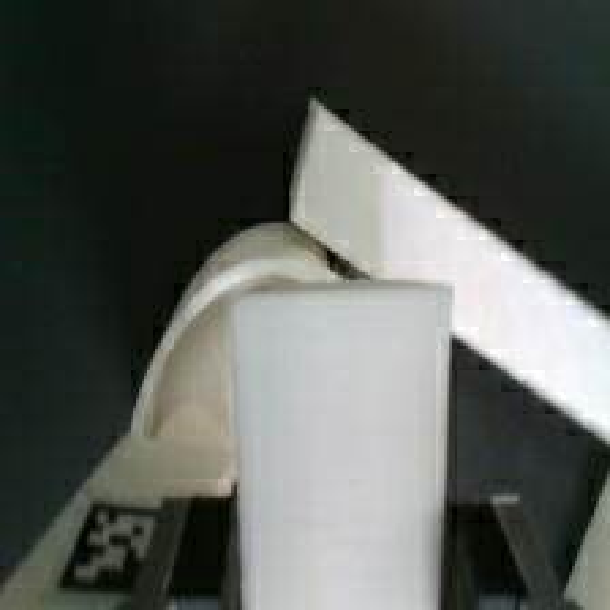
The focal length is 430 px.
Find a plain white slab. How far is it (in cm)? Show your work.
Location: (341, 388)
Edge pixels: (238, 446), (445, 446)
Size in the image = 445 - 238 = 207 px
Actual size: about 3.7 cm
Distance = focal length * actual size / size in the image = 430 * 3.7 / 207 = 7.7 cm
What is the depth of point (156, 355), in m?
0.139
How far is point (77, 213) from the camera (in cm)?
15.2
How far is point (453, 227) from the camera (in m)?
0.130
